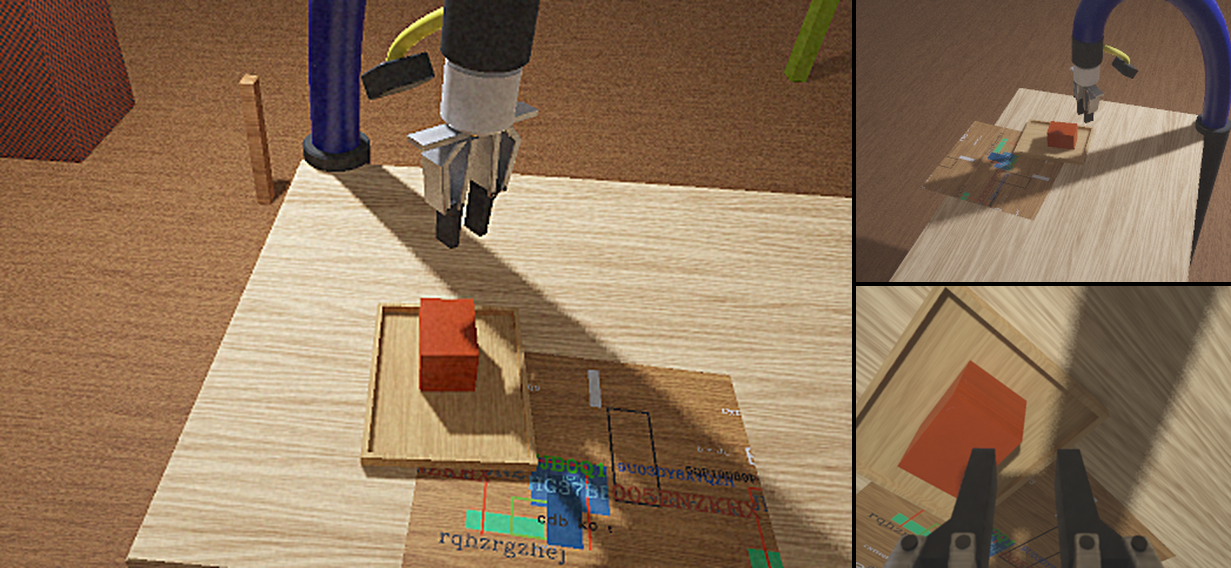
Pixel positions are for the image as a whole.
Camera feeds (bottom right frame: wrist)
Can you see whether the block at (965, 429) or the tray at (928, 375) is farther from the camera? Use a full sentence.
Between the block at (965, 429) and the tray at (928, 375), the more distant from the lens is the tray.
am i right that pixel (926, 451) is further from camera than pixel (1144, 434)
no
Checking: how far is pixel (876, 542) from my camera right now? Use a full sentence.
The distance from the camera to pixel (876, 542) is 13in.
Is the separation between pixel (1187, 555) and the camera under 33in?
yes
